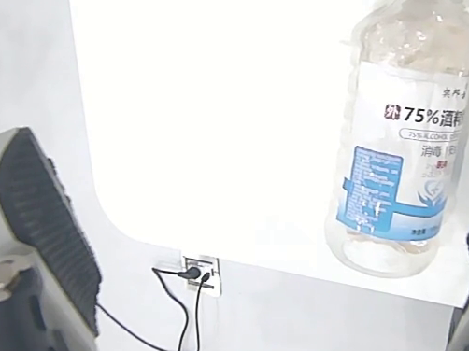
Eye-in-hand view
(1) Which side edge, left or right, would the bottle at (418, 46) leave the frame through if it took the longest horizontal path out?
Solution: Left.
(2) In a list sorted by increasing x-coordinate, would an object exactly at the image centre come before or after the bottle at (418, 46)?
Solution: Before.
